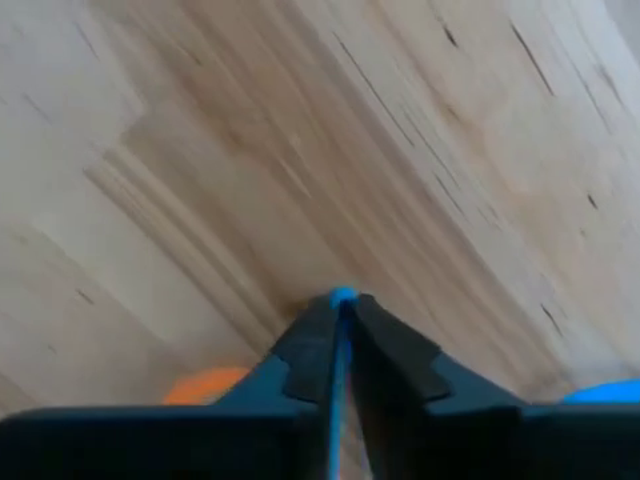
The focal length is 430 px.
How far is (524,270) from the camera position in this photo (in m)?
0.116

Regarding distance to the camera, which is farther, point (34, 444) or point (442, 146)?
point (442, 146)

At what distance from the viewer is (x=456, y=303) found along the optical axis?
4.57 inches

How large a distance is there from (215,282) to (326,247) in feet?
0.093

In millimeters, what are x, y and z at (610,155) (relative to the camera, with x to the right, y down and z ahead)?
(74, -22, 111)

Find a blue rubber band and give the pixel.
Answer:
[338,299]

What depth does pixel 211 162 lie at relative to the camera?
0.098 m

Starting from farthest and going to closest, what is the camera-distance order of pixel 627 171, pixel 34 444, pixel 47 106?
pixel 627 171
pixel 47 106
pixel 34 444

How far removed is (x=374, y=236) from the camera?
0.108 metres

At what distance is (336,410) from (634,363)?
89mm

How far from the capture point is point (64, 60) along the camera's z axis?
89 millimetres

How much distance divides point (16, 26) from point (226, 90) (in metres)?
0.044

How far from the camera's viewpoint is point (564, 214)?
11.4 centimetres

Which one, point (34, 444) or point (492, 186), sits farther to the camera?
point (492, 186)

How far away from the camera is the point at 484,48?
100 mm

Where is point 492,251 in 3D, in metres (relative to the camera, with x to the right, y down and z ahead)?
(0.045, 0.003, 0.114)

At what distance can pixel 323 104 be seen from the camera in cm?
9.8

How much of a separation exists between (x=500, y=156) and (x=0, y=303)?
0.126 m
